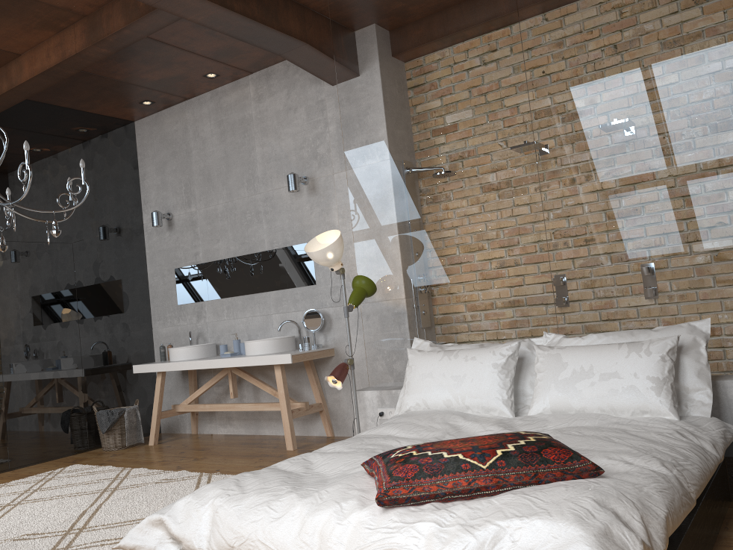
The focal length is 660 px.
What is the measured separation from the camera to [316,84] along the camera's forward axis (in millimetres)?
5762

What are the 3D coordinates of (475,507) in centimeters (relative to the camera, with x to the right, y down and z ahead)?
(32, 69, 196)

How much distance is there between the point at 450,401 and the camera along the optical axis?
3.62m

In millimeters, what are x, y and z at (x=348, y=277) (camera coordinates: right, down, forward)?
(-148, 19, 5580)

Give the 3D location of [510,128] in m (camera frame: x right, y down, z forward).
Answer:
(0.89, -0.90, 4.08)

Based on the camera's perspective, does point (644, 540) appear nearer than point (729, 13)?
Yes

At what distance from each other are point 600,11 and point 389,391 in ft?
8.63

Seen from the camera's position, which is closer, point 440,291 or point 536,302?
point 536,302

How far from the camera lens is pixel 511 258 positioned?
4092 mm

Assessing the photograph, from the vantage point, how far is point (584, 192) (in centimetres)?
383

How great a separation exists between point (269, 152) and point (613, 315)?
3533 mm

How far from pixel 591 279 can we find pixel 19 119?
208 inches

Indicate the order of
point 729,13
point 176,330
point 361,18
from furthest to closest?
point 176,330
point 361,18
point 729,13

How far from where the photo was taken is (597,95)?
3.79m

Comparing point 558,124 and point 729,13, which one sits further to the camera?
point 558,124

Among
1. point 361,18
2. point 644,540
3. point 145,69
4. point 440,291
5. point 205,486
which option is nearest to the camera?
point 644,540

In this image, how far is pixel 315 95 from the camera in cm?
577

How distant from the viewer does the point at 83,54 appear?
4901 mm

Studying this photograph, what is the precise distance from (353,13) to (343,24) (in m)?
0.10

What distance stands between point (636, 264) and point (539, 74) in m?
1.27

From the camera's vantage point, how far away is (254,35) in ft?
15.5

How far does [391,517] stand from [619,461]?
2.83 ft

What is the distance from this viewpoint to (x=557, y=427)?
3.08 m
